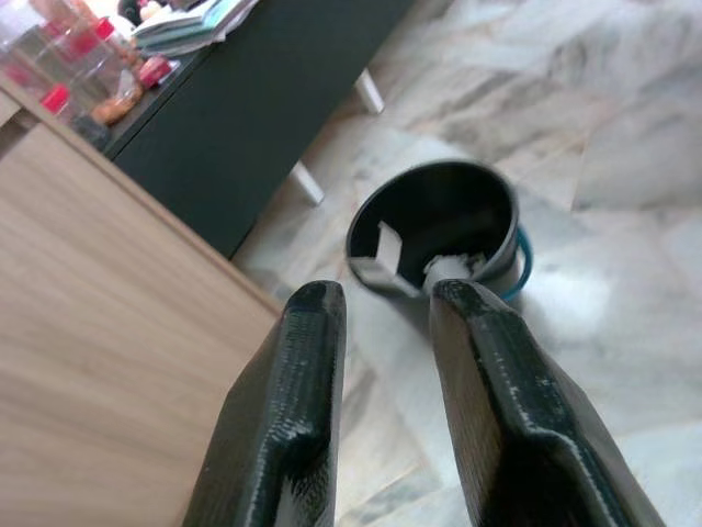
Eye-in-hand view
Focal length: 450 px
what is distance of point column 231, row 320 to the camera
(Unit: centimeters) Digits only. 89
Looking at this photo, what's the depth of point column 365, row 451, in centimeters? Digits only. 87
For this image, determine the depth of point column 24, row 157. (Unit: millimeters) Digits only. 581
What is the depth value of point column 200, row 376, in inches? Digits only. 34
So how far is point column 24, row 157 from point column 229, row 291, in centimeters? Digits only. 40
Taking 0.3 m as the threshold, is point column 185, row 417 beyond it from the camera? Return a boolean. True
